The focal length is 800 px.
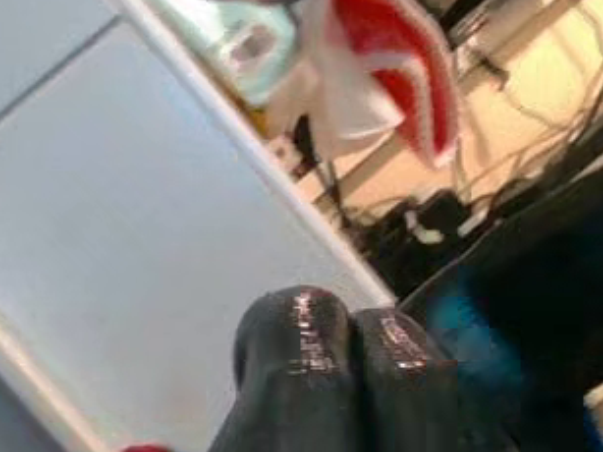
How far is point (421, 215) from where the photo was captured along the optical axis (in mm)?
956

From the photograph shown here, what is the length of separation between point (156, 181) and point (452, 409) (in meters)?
0.282

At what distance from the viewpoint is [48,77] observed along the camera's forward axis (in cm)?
33.9

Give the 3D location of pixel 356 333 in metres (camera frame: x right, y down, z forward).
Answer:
(0.006, 0.013, 0.091)

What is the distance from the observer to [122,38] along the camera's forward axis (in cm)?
34.5

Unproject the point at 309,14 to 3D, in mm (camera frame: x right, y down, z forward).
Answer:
(4, -105, 403)

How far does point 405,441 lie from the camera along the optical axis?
65 millimetres

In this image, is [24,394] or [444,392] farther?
[24,394]

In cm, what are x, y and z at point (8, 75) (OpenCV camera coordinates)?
(-12.5, -6.4, 33.7)

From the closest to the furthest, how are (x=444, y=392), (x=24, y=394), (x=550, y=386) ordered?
(x=444, y=392) → (x=550, y=386) → (x=24, y=394)

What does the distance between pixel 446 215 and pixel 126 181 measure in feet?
2.182

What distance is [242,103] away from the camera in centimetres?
39.5

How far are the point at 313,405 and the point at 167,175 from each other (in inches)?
11.01

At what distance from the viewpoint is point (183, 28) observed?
0.386 metres

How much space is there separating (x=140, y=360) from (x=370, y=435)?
0.270 meters

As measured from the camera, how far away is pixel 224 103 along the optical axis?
352 millimetres

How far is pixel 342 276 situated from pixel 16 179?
0.145 m

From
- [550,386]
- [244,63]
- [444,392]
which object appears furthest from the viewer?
[244,63]

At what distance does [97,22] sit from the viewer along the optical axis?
13.55 inches

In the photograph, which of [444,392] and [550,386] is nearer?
[444,392]

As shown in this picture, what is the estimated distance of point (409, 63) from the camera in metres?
0.473

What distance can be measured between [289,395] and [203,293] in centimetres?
26.7

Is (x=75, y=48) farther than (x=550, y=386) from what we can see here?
Yes
